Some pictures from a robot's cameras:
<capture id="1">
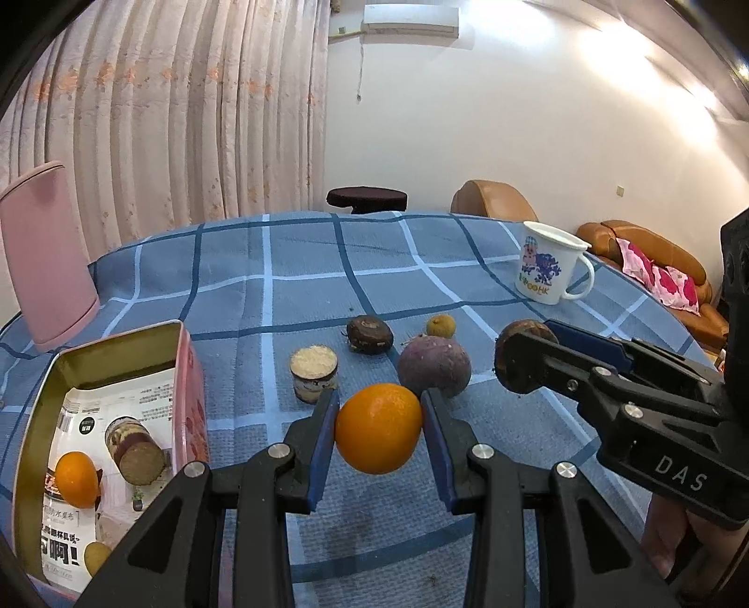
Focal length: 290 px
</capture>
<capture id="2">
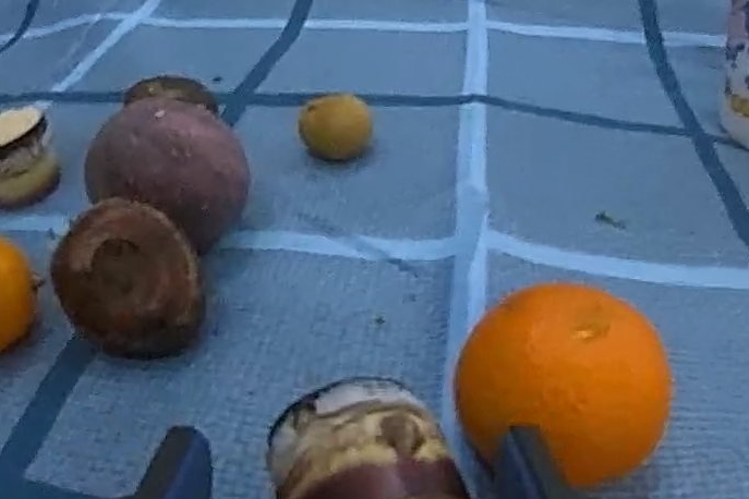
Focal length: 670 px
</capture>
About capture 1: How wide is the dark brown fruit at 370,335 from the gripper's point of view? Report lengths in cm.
4.0
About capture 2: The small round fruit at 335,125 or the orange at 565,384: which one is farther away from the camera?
small round fruit
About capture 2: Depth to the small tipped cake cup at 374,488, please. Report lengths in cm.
10.4
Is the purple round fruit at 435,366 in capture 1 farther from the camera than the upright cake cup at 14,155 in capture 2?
no
